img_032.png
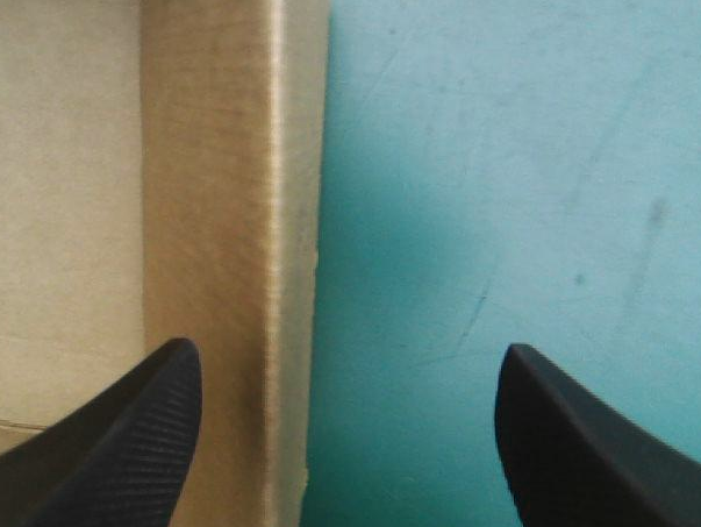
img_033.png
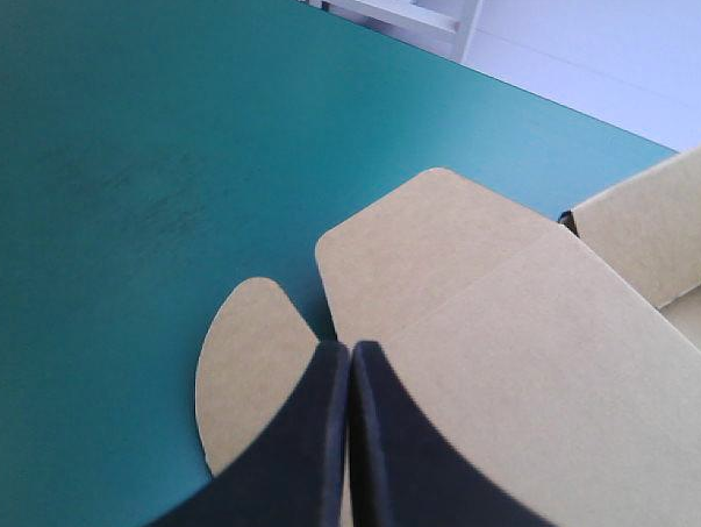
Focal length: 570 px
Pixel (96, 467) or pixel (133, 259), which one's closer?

Pixel (96, 467)

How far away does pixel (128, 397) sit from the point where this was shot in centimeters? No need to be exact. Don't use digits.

Thirty-eight centimetres

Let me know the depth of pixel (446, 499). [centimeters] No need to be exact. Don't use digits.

Seven centimetres

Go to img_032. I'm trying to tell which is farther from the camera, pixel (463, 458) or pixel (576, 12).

Pixel (463, 458)

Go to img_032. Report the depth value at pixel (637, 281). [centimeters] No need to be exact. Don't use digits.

Twenty-two centimetres

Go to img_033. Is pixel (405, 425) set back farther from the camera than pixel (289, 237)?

No

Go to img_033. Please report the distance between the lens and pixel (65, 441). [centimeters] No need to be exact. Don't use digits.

Thirty-six centimetres

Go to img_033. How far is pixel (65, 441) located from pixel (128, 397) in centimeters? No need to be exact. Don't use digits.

Four centimetres

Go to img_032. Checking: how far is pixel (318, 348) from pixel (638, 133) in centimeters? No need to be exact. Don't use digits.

Fifteen centimetres

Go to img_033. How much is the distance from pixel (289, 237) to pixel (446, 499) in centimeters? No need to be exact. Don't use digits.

Forty-two centimetres

